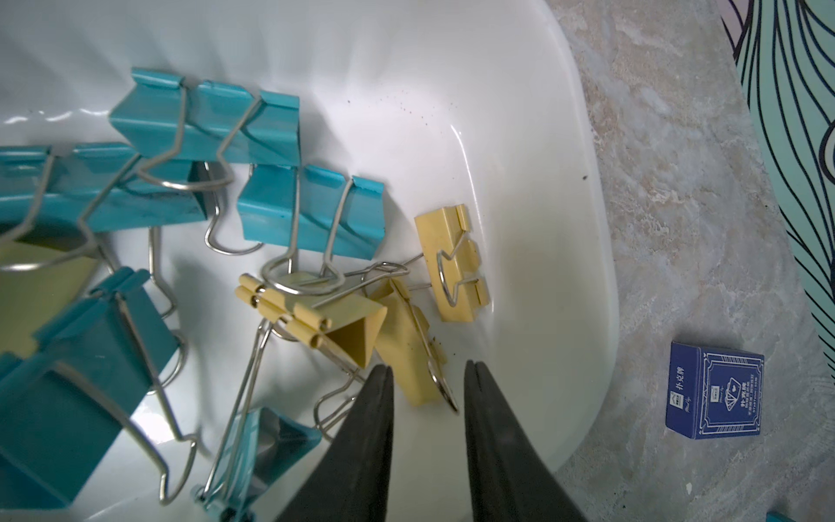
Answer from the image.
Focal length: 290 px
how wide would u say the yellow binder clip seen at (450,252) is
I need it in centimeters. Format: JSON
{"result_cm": 2.6}

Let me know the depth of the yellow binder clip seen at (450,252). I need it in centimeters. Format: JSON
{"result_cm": 13.6}

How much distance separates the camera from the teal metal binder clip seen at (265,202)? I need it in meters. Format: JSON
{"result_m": 0.108}

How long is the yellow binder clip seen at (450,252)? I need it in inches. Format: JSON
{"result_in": 2.0}

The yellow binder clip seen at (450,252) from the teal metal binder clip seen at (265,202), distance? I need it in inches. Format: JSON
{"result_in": 3.1}

